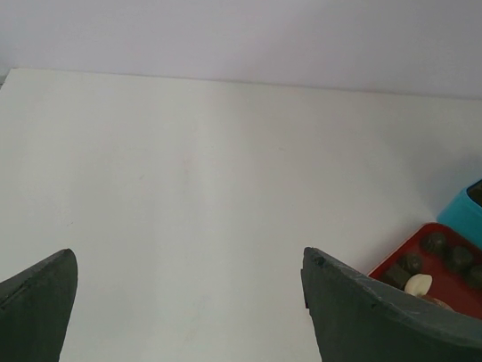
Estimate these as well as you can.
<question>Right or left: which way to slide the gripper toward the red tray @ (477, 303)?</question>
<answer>right</answer>
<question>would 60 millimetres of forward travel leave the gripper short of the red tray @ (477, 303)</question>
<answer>yes</answer>
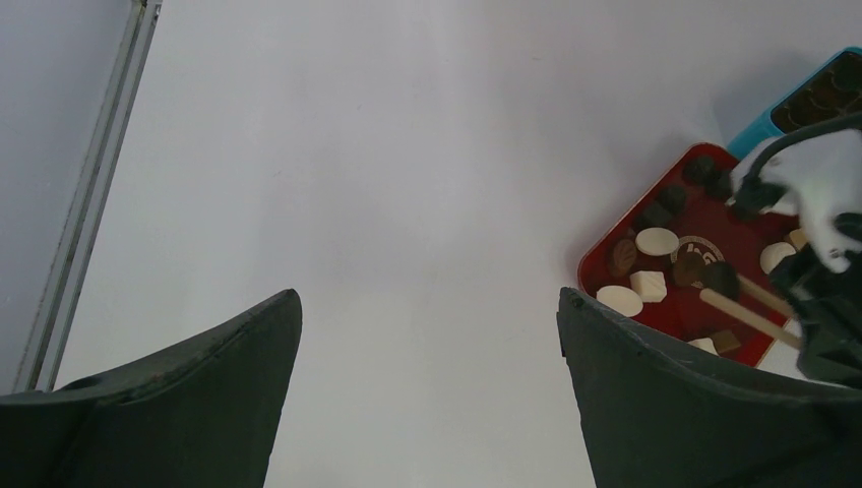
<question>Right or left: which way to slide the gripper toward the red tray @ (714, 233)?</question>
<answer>right</answer>
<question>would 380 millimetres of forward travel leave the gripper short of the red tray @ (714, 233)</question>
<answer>no</answer>
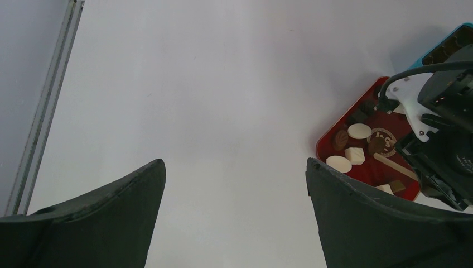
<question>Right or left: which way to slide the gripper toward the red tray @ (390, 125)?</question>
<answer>right</answer>
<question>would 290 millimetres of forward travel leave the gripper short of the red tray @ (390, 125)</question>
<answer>no</answer>
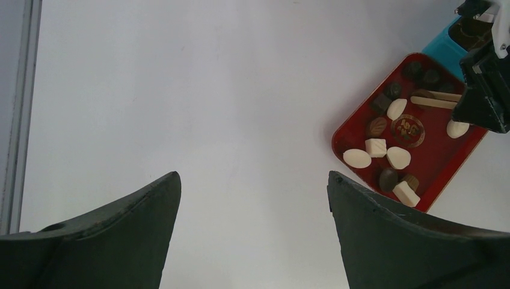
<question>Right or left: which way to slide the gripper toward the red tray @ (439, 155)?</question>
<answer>right</answer>
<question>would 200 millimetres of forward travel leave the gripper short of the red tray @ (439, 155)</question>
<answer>no</answer>
